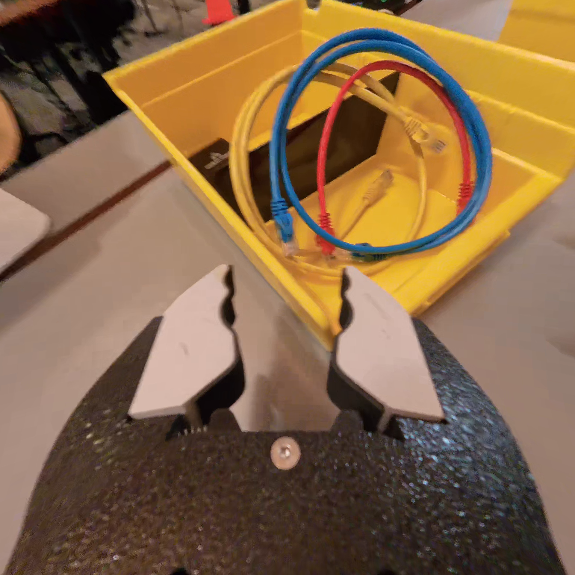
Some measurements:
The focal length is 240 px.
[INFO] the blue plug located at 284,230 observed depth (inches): 7
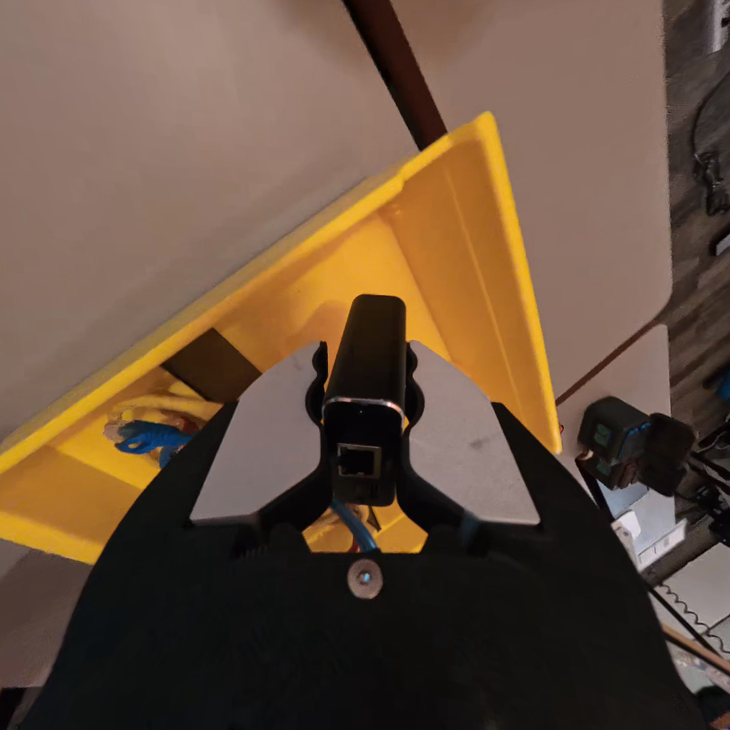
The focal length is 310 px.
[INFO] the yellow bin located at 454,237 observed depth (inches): 6
